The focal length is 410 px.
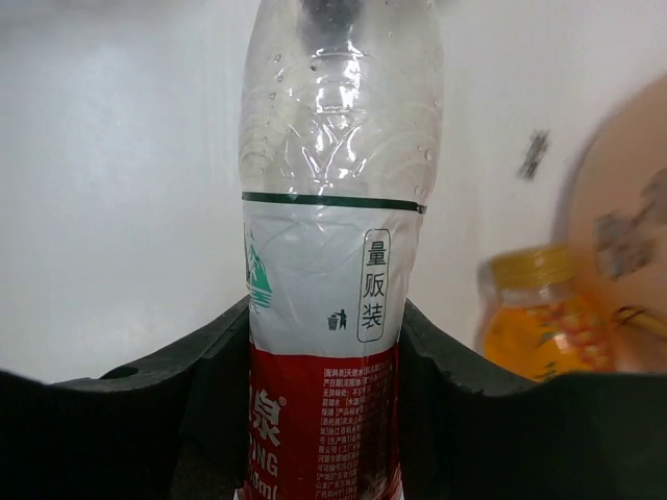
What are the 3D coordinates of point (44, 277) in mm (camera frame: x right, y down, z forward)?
(-175, 18, 237)

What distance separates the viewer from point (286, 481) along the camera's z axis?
3.93 inches

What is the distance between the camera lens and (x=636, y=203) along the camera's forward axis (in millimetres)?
175

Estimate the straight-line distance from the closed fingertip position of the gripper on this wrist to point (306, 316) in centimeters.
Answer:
5.1

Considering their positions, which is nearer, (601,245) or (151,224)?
(601,245)

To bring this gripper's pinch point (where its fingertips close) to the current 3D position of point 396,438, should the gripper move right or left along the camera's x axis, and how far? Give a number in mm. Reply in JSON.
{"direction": "right", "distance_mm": 20}

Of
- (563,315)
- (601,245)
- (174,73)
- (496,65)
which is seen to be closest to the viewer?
(601,245)

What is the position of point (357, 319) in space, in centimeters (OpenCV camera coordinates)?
(0.4, 1.7, 9.9)

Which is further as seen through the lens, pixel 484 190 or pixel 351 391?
pixel 484 190

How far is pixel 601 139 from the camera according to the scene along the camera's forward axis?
23.6 centimetres

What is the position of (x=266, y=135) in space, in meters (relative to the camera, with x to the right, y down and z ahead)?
(-0.019, -0.028, 0.103)

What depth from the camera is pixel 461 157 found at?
263mm

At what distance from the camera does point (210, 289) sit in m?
0.247

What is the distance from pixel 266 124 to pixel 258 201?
0.78 inches

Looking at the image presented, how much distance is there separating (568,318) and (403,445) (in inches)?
6.34

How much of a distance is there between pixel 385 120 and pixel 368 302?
0.148ft

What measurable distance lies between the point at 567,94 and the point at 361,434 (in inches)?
10.54

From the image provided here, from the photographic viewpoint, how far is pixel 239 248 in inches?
9.79

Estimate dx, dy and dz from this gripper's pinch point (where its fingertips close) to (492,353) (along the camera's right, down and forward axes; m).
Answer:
(0.092, 0.042, 0.086)

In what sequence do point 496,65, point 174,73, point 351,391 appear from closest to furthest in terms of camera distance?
point 351,391 < point 174,73 < point 496,65

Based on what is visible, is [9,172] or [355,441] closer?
[355,441]

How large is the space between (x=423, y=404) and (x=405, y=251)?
0.044m

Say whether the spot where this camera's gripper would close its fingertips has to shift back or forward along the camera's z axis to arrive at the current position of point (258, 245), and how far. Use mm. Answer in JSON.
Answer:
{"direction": "back", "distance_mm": 46}

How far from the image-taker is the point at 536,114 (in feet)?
0.879

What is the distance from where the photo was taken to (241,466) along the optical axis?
0.104 m

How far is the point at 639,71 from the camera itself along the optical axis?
0.276 meters

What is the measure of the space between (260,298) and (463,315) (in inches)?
7.56
